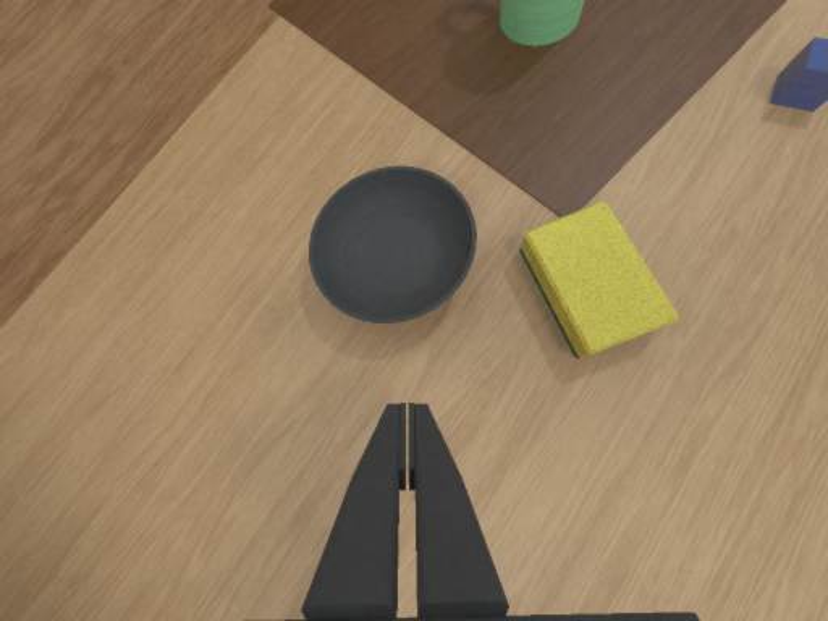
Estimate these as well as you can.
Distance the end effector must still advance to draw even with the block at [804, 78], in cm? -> 18.0 cm
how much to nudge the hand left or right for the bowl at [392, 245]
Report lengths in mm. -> Left by 12 mm
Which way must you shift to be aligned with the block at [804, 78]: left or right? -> Right
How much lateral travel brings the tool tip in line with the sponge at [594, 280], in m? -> Right by 0.117 m
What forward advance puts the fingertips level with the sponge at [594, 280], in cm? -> 9.3 cm
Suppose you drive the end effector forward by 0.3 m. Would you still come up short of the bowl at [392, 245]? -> Nope
